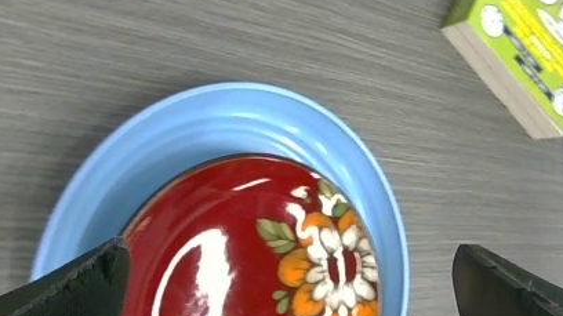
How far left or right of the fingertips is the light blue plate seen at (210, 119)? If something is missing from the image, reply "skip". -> Left: 1.6 in
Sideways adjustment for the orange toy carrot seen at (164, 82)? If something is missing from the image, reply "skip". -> skip
